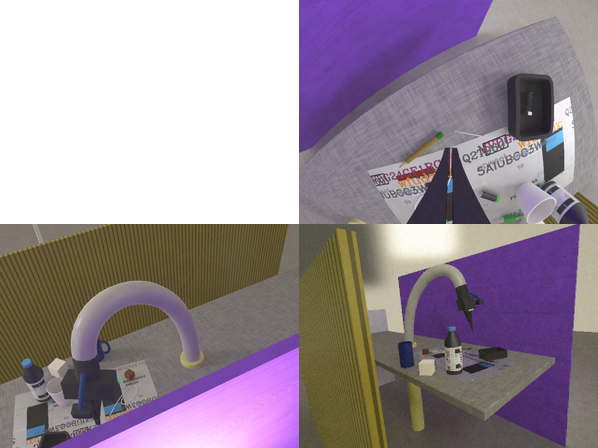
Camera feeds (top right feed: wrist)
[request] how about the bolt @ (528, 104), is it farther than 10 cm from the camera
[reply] yes
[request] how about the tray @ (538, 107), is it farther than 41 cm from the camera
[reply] no
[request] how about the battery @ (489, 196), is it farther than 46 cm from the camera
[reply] no
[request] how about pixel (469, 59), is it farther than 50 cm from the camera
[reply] no
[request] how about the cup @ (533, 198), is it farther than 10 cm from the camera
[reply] yes
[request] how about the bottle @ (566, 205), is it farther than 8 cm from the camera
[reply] yes
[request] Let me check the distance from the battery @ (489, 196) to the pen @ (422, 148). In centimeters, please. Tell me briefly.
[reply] About 17.7 cm, straight-line.
